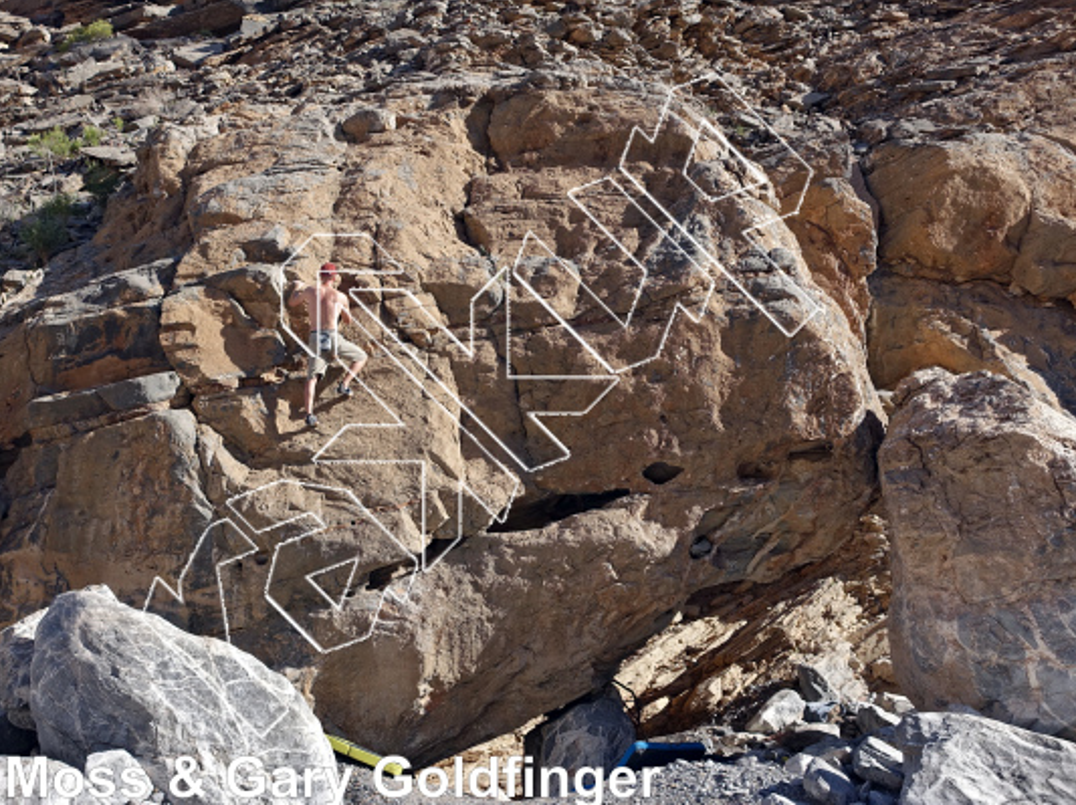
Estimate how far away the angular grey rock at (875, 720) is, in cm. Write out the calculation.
Edges: (855, 718), (901, 718)
True size ≈ 25.6 cm
Size in the image = 901 - 855 = 46 px
Focal length ≈ 960 px
Depth = focal length · true size / size in the image = 960 · 25.6 / 46 = 534.3 cm
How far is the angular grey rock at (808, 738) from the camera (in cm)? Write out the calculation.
Edges: (778, 742), (839, 728)
True size ≈ 36.1 cm
Size in the image = √((839 - 778)² + (742 - 728)²) = 63 px
Depth = focal length · true size / size in the image = 960 · 36.1 / 63 = 550.1 cm
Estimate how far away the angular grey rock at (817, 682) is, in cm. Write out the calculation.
Edges: (800, 664), (831, 703)
True size ≈ 35.3 cm
Size in the image = √((831 - 800)² + (703 - 664)²) = 50 px
Depth = focal length · true size / size in the image = 960 · 35.3 / 50 = 677.8 cm
